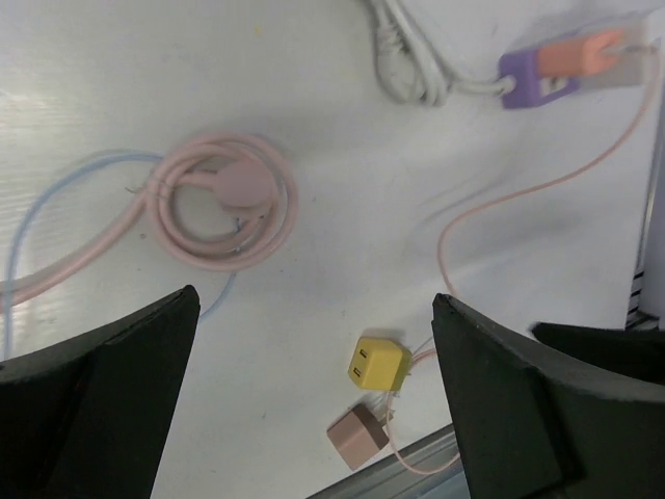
Question: The yellow plug located at (x=376, y=364) is to the right of the end effector, true? True or false?
Answer: True

Question: Estimate the distance from the camera to the purple power strip located at (x=532, y=79). In inches, please.
Answer: It's roughly 13.6 inches from the lens.

Question: Tell me the gap between the fingertips and the orange plug located at (x=582, y=52). In inches, please.
Answer: Roughly 12.3 inches.

Question: How far forward is the yellow plug located at (x=376, y=364), measured from the fingertips along where the gripper points? In inches, please.
Answer: Estimated 2.7 inches.

Question: Do we move right or left to line up with the brown-pink plug located at (x=358, y=435)?
Answer: It's right for the brown-pink plug located at (x=358, y=435).

Question: Which way is the purple power strip located at (x=532, y=79) from the gripper, left or right?
Answer: The purple power strip located at (x=532, y=79)? right.

